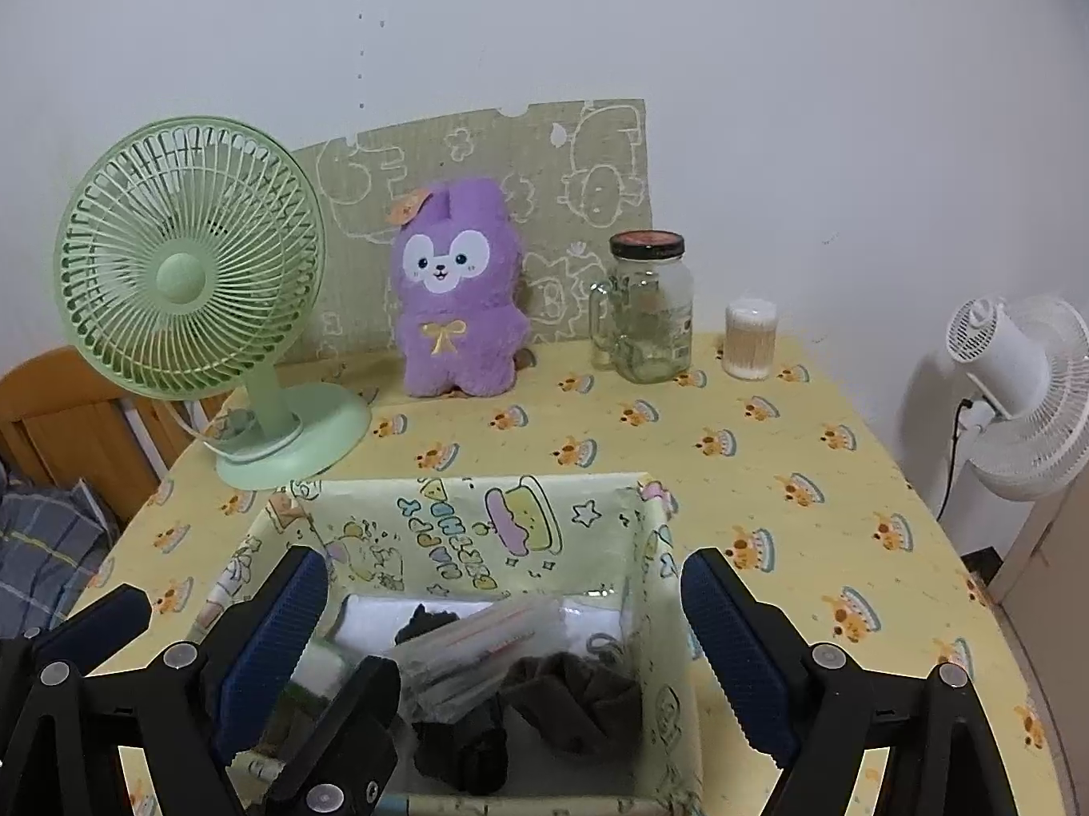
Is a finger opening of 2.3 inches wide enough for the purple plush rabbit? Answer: No
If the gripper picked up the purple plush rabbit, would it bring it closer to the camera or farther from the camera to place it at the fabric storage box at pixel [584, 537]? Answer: closer
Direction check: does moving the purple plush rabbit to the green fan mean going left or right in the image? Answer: left
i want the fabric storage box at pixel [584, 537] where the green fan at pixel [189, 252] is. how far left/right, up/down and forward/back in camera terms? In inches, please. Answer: 9.8 left, 6.6 up, 1.2 forward
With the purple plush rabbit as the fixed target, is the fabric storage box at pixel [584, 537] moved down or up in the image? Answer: up
